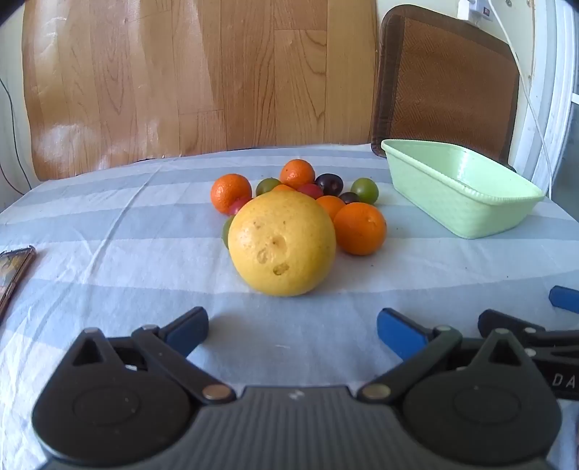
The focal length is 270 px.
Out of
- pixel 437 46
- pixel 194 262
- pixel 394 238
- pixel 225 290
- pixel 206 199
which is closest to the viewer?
pixel 225 290

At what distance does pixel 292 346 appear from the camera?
140mm

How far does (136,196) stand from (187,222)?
113 mm

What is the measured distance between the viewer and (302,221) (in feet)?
0.465

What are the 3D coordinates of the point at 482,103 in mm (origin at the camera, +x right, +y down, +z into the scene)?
(394, -308, 406)

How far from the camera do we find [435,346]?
0.250ft

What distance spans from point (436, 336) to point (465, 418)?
0.156 ft

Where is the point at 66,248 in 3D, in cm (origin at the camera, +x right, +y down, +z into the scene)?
(-23.5, 0.0, 20.1)

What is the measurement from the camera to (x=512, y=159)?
50.0 centimetres

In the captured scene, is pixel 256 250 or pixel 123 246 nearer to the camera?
pixel 256 250

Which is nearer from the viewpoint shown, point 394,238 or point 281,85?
point 394,238

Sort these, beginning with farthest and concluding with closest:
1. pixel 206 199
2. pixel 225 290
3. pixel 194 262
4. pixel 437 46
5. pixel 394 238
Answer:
pixel 437 46, pixel 206 199, pixel 394 238, pixel 194 262, pixel 225 290

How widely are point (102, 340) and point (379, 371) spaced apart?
5.05 inches

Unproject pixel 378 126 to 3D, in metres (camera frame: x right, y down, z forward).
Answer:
(0.153, -0.227, 0.448)

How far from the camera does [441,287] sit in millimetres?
175

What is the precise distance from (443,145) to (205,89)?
0.395 m

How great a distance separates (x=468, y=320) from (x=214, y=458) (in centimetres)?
17.4

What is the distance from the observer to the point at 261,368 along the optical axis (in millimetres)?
129

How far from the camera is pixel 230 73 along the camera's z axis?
1.241ft

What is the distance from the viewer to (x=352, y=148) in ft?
1.555

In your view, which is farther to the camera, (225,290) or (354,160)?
(354,160)

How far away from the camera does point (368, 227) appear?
0.185m

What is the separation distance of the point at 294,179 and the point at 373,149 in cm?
27.8
